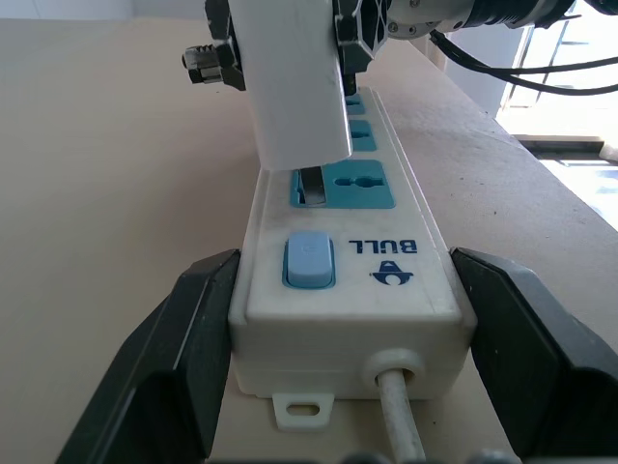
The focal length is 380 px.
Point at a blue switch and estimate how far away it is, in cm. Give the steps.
Location: (306, 261)
Opposite edges: (285, 260), (333, 260)
Size in the image = 333 - 285 = 48 px
Actual size: about 1.2 cm
Distance from the camera = focal length * actual size / size in the image = 380 * 1.2 / 48 = 9.5 cm
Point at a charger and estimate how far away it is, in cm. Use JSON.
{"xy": [294, 77], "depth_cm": 8.5}
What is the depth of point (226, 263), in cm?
9.1
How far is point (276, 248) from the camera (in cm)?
10.2
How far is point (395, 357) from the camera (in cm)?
8.7
